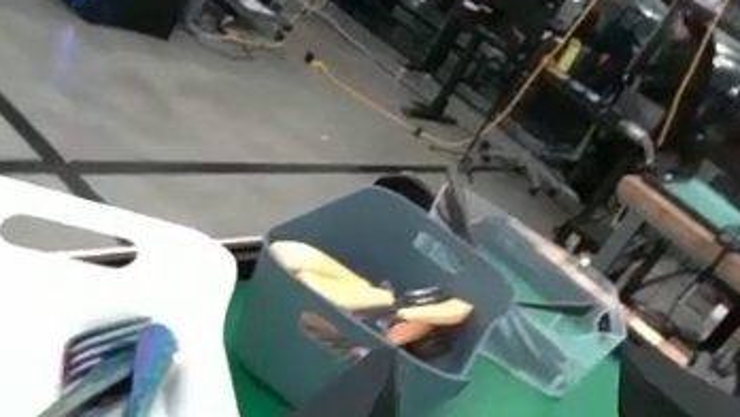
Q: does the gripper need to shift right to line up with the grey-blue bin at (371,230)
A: No
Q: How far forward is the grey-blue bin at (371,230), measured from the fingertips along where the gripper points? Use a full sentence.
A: Depth-wise, along the approach, the grey-blue bin at (371,230) lies in front of the fingers by 398 millimeters.
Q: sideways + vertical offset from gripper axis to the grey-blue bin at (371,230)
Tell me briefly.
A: Shift 69 millimeters left and 99 millimeters down.
